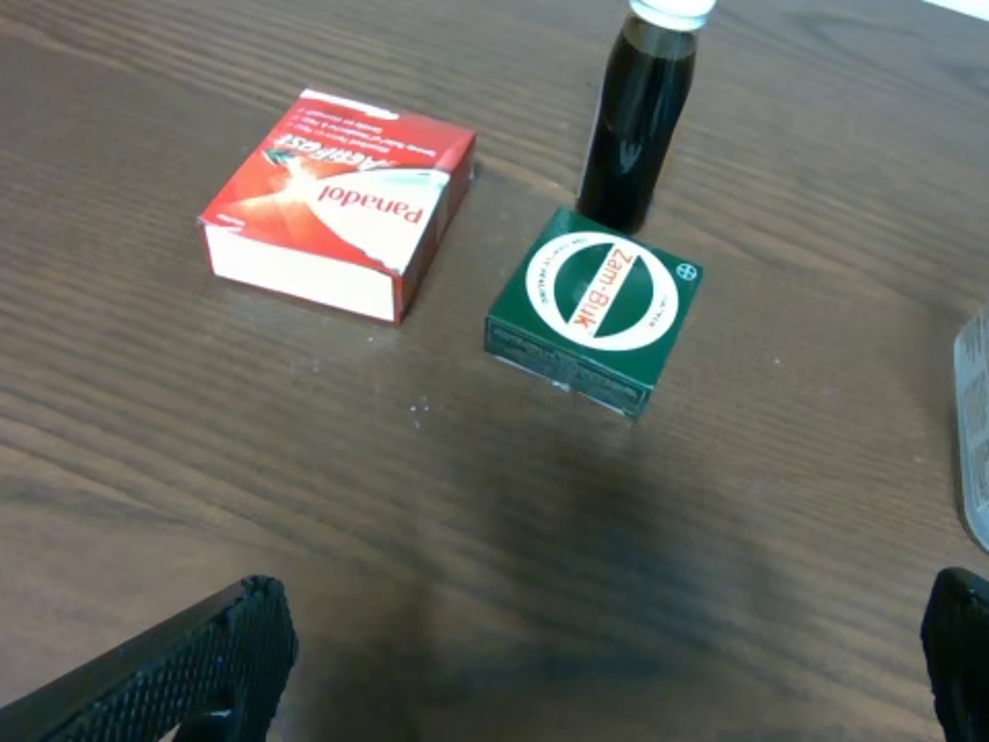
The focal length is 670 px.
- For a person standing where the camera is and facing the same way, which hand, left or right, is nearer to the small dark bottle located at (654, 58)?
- right
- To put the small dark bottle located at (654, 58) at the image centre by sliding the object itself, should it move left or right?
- left
